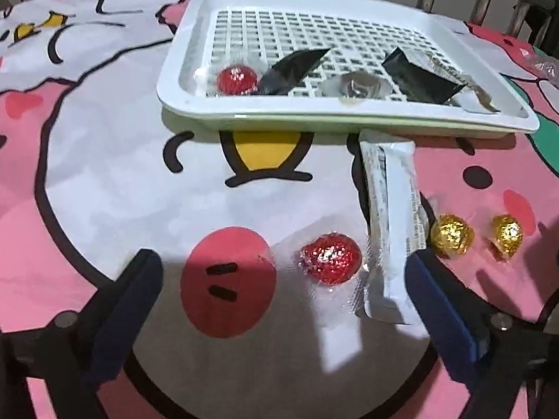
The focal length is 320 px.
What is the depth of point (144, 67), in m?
0.255
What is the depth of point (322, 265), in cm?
13.6
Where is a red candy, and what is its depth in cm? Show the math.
Position in the image: (329, 259)
Endpoints: (307, 274), (357, 244)
Size in pixels = √((357 − 307)² + (274 − 244)²) = 58 px
Physical size ≈ 2.7 cm
Depth = focal length × physical size ÷ size in pixels = 320 × 2.7 ÷ 58 = 14.9 cm
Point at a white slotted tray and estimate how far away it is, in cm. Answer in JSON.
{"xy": [268, 23], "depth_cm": 32.7}
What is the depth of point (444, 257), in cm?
16.3
